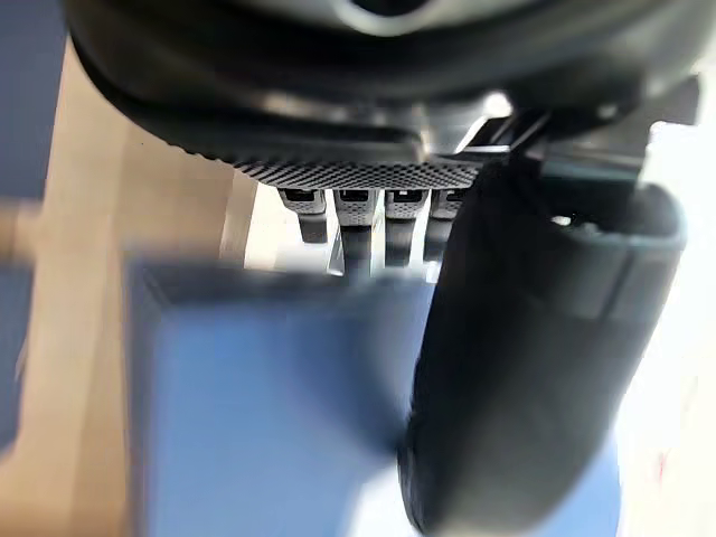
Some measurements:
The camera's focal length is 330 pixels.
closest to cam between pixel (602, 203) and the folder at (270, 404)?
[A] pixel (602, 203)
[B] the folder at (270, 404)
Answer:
A
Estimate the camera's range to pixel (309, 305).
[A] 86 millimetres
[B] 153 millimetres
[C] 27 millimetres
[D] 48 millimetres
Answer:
A
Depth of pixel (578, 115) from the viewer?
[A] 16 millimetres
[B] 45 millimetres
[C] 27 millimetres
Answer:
B
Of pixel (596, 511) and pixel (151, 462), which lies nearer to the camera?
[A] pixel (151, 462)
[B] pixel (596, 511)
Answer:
A
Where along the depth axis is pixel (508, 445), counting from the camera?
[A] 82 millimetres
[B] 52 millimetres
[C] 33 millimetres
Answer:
B
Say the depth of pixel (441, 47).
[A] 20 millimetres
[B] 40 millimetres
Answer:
B
